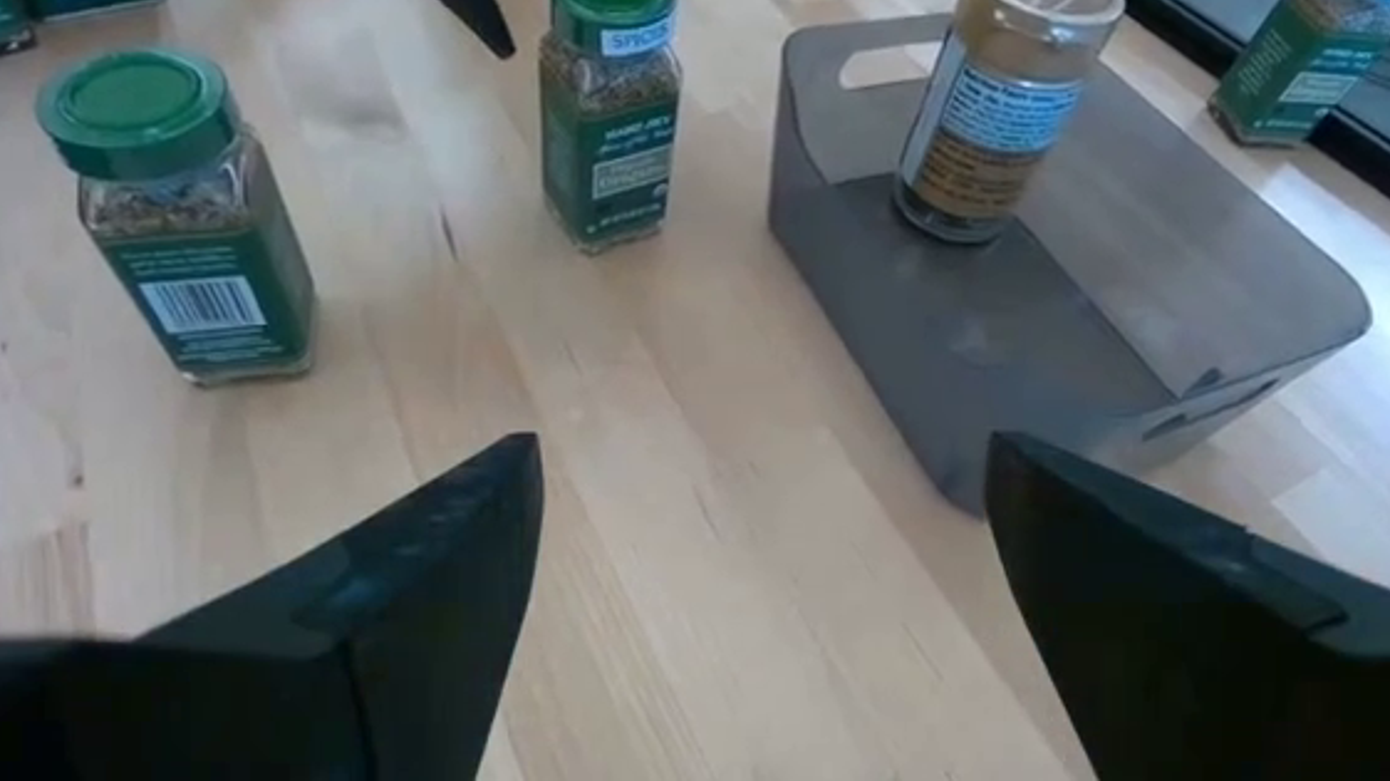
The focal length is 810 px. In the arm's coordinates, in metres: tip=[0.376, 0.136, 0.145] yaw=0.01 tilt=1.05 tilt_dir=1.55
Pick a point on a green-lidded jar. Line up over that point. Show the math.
Green-lidded jar: at (179, 199)
Spot straight below the gripper: (710, 745)
Gap right in the picture ≈ -0.151 m
Gap up in the picture ≈ 0.114 m
Picture right, in the arm's axes = (cos(yaw), sin(yaw)) = (cos(0.01), sin(0.01)) = (1.000, 0.010)
Picture up, in the arm's axes = (-sin(yaw), cos(yaw)) = (-0.010, 1.000)
Move = gap right × picture right + gap up × picture up = -0.151 × (1.000, 0.010) + 0.114 × (-0.010, 1.000) = (-0.152, 0.112) m
New position = tip + move = (0.376, 0.136) + (-0.152, 0.112) = (0.224, 0.248) m
Length of the move = √((-0.152)² + 0.112²) = 0.189 m
Already lined up (within 0.02 m)? 0.189 ≥ 0.02, so no
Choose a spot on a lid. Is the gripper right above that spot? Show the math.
Lid: at (137, 112)
Spot straight below the gripper: (710, 745)
Gap right in the picture ≈ -0.156 m
Gap up in the picture ≈ 0.123 m
Picture right, in the arm's axes = (cos(yaw), sin(yaw)) = (cos(0.01), sin(0.01)) = (1.000, 0.010)
Picture up, in the arm's axes = (-sin(yaw), cos(yaw)) = (-0.010, 1.000)
Move = gap right × picture right + gap up × picture up = -0.156 × (1.000, 0.010) + 0.123 × (-0.010, 1.000) = (-0.157, 0.121) m
New position = tip + move = (0.376, 0.136) + (-0.157, 0.121) = (0.219, 0.257) m
Length of the move = √((-0.157)² + 0.121²) = 0.198 m
Lined up (within 0.02 m)? 0.198 ≥ 0.02, so no
